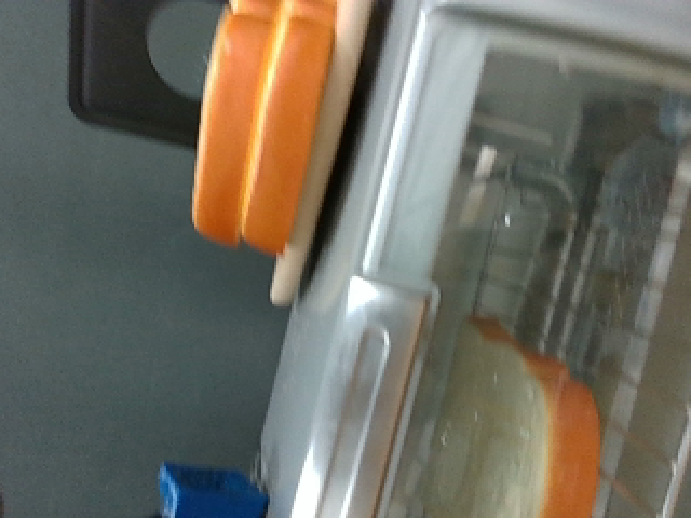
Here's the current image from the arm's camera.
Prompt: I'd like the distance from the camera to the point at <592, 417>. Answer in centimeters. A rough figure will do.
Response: 25

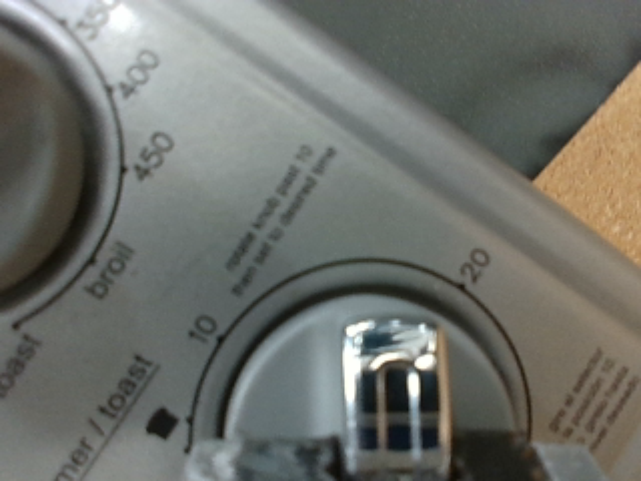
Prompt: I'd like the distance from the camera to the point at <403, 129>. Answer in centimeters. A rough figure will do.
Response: 8

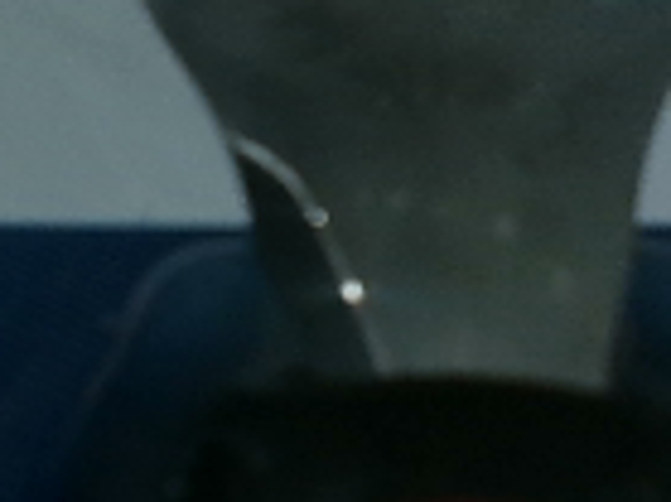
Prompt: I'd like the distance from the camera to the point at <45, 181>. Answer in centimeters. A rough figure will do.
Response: 14

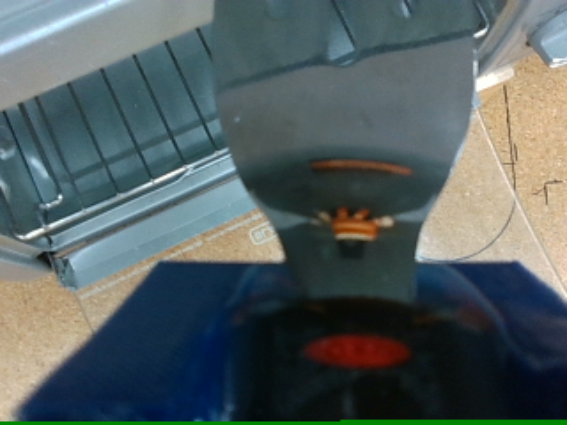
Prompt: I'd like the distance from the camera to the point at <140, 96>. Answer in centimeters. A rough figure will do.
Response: 28

